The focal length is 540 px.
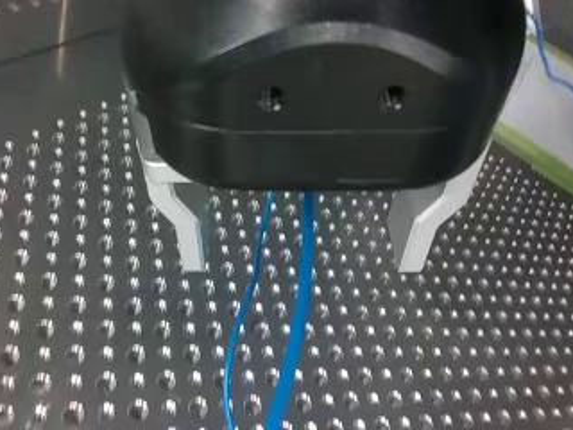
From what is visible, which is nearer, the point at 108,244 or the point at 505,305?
the point at 108,244

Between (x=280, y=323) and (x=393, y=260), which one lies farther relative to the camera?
(x=393, y=260)

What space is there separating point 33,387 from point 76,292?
2.14 inches

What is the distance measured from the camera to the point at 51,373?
24.2cm

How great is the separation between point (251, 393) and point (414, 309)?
13.7cm

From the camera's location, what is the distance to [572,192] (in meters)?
0.562

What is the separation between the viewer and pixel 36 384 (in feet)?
0.775

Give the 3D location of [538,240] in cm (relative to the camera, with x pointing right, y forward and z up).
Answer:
(21.3, 47.5, -2.2)

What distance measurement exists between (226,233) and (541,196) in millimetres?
338

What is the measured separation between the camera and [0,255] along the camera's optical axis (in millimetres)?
274

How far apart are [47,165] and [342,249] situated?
19.8 centimetres

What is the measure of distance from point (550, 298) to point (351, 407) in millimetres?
214

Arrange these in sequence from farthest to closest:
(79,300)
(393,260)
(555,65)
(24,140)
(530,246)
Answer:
(555,65) → (530,246) → (393,260) → (24,140) → (79,300)

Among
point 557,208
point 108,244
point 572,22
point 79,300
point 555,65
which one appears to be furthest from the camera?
point 572,22

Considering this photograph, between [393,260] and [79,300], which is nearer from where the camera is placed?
[79,300]

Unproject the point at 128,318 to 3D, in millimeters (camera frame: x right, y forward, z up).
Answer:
(-82, 276, -53)

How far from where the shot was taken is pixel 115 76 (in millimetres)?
416

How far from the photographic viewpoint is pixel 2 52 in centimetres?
38.4

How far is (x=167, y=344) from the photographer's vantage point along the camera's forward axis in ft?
0.899

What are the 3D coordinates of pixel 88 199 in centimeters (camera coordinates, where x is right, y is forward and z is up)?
(-11.8, 32.1, 0.9)

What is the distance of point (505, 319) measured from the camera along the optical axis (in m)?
0.387

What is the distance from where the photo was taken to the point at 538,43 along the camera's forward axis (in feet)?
2.872

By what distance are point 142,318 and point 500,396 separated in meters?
0.220
